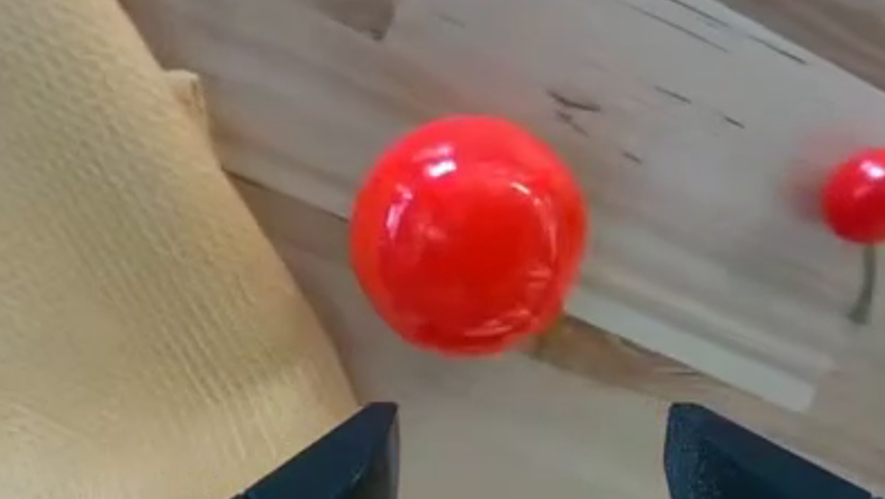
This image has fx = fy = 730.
Trimming the picture from its left side, which would disappear sooner: the red toy tomato near (x=468, y=233) or the small red cherry near (x=874, y=195)?

the red toy tomato

Suppose the small red cherry near (x=874, y=195) stays put and the gripper edges right from the camera's view. Does the gap between them shrink?

yes

